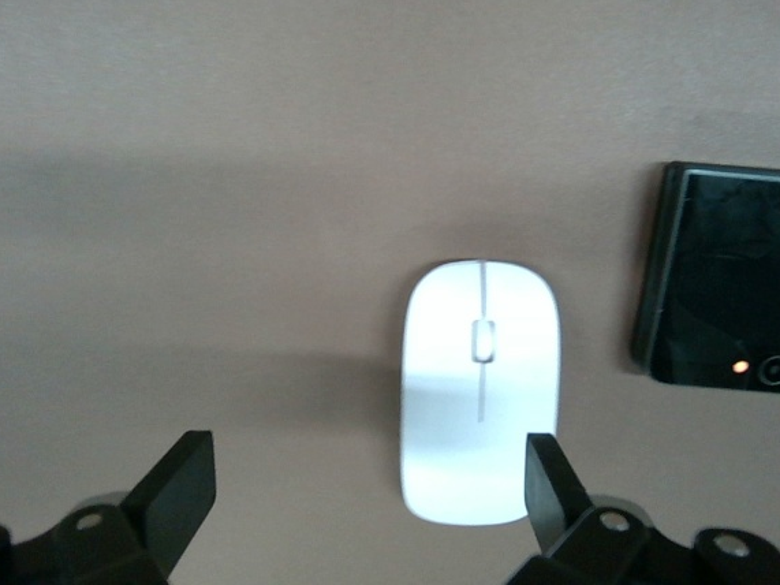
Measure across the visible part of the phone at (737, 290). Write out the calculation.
Real size ≈ 8.3 cm
Edge pixels: (730, 388), (747, 167)
Apparent size = √((747 - 730)² + (388 - 167)²) = 222 px
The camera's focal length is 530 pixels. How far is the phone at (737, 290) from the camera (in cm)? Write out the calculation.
Depth = focal length · real size / apparent size = 530 · 8.3 / 222 = 19.8 cm
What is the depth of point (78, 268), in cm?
20.8
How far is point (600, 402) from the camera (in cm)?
21.8
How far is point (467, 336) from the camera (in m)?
0.19
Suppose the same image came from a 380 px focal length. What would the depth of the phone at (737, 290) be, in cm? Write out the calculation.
Depth = focal length · real size / apparent size = 380 · 8.3 / 222 = 14.2 cm
